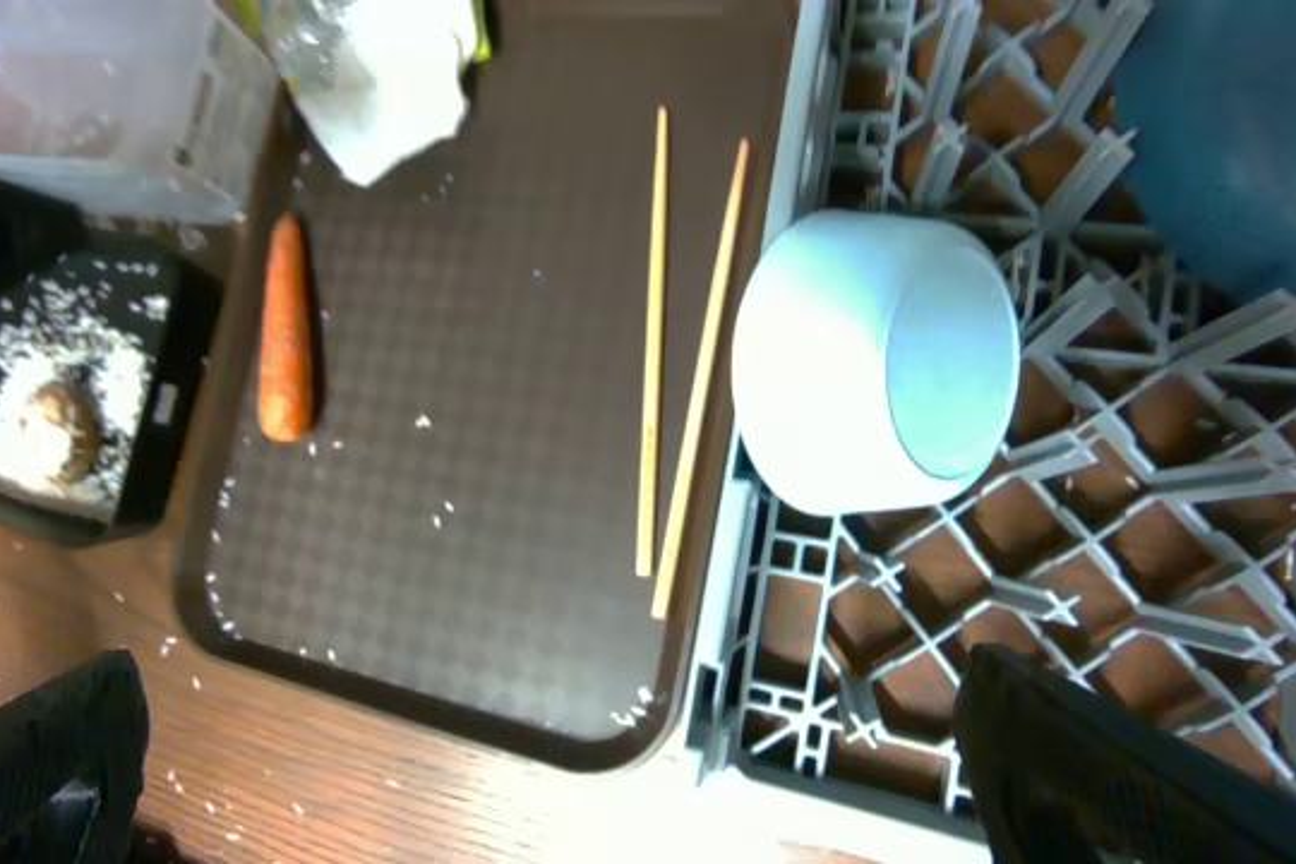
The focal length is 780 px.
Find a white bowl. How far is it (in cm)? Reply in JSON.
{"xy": [874, 327], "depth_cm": 24.6}
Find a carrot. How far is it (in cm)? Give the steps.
Location: (284, 327)
Edges: (286, 214), (286, 440)
Size in the image = 440 - 214 = 226 px
Actual size ~ 13.5 cm
Depth = focal length * actual size / size in the image = 780 * 13.5 / 226 = 46.6 cm
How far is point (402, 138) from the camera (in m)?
0.442
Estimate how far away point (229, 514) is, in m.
0.455
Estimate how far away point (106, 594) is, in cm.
47.6
